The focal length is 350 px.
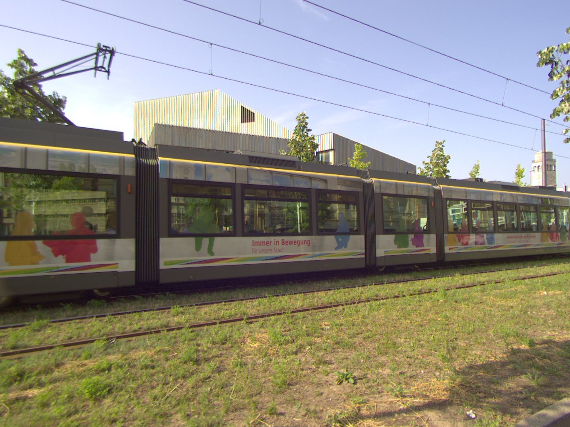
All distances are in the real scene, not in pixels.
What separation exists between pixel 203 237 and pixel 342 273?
478 centimetres

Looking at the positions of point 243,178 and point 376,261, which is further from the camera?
point 376,261

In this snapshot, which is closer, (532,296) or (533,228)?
(532,296)

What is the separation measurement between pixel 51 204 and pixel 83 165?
0.91 metres

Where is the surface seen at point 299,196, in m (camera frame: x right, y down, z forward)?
(0.48, -0.54, 11.64)

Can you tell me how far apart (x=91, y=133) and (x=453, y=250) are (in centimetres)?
1232

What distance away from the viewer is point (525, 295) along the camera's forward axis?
7408 mm

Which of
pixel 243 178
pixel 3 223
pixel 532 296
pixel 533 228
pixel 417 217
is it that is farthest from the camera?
pixel 533 228

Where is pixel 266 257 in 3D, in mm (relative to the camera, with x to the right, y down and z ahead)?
(-480, 1091, 8994)

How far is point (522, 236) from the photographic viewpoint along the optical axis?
51.7 ft

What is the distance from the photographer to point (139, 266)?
7.43 meters

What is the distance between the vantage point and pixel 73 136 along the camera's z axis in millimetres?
7138

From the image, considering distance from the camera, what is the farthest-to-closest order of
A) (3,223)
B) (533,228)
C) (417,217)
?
1. (533,228)
2. (417,217)
3. (3,223)

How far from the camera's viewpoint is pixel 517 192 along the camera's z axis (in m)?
15.8

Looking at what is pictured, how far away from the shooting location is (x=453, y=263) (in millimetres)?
13698

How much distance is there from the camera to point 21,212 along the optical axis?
21.2 ft

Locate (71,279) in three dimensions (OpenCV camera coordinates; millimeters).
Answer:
(-4116, 1222, 6710)

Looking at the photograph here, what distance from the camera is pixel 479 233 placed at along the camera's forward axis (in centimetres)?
1409

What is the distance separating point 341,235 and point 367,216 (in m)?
1.22

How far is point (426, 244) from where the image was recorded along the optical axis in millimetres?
12353

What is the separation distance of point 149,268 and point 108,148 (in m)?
2.59

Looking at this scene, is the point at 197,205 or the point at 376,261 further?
the point at 376,261

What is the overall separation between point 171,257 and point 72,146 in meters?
2.93
